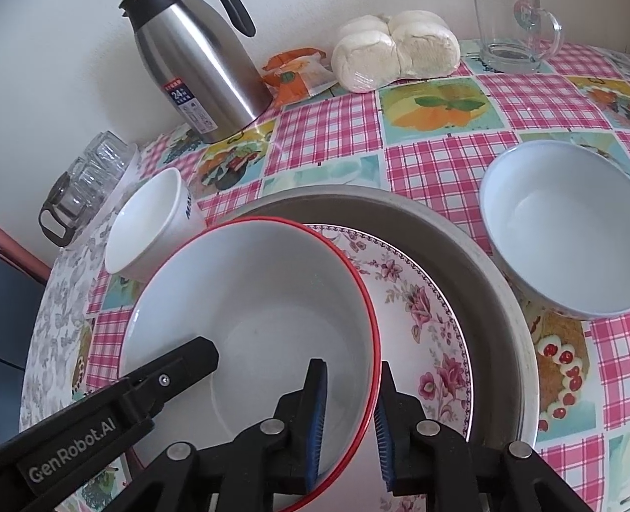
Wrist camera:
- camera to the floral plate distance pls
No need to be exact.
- approximately 128 mm
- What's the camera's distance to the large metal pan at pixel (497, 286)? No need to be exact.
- approximately 112 mm
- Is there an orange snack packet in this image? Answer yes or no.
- yes
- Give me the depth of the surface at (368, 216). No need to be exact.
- approximately 162 mm
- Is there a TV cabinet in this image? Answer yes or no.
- no
